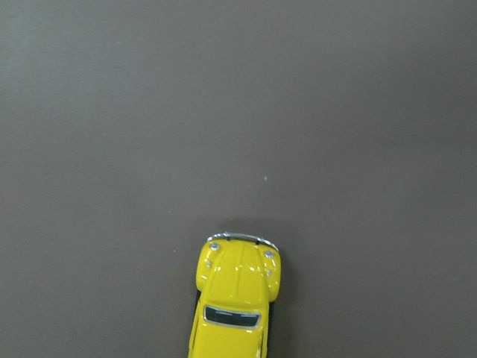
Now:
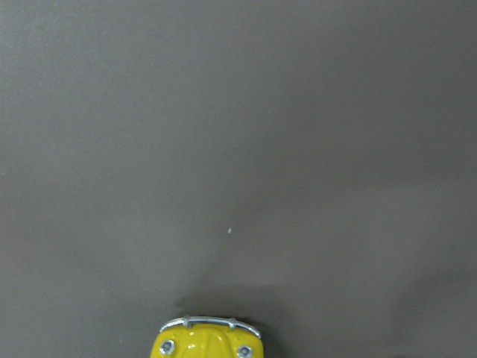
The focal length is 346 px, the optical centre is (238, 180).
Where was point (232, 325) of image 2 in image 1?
[259, 240]
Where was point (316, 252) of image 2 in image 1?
[322, 201]
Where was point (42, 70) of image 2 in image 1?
[158, 60]
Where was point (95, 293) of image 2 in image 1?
[161, 214]
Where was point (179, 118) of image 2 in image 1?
[242, 101]
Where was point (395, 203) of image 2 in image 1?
[378, 173]
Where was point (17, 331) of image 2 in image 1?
[96, 237]
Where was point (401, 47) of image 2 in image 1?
[386, 76]
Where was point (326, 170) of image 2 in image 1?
[334, 146]
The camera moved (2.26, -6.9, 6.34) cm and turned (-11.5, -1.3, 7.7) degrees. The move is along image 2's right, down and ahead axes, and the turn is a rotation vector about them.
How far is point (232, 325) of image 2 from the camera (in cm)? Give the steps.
Same point in image 1: (259, 240)
Lens distortion: small
With the camera's turn undone = (259, 240) rotated by (11.5, 1.3, -7.7) degrees = (270, 166)
Disparity in y = 166 − 325 = -159 px
Pixels from centre = 166 − 180 = -14 px
Depth = (focal length × move down − pixels from centre × move ahead) ÷ disparity = (346 × (-6.9) − (-14) × 6.34) ÷ (-159) = (-2387.4 − (-88.76)) ÷ (-159) = -2298.64 ÷ (-159) = 14.5 cm
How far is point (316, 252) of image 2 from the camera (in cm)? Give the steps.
Same point in image 1: (322, 201)
Lens distortion: small
With the camera's turn undone = (322, 201) rotated by (11.5, 1.3, -7.7) degrees = (329, 119)
Disparity in y = 119 − 252 = -133 px
Pixels from centre = 119 − 180 = -61 px
Depth = (focal length × move down − pixels from centre × move ahead) ÷ disparity = (346 × (-6.9) − (-61) × 6.34) ÷ (-133) = (-2387.4 − (-386.74)) ÷ (-133) = -2000.66 ÷ (-133) = 15.0 cm
